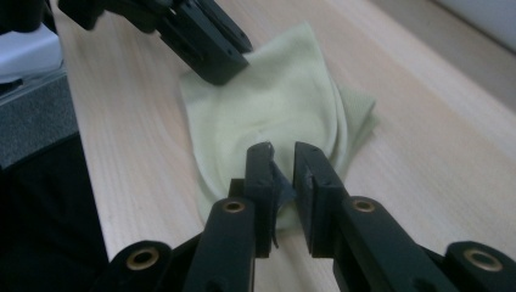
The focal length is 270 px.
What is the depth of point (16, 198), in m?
0.220
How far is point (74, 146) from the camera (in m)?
0.276
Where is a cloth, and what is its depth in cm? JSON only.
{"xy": [281, 106], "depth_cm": 12.9}
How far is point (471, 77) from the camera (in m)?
0.149
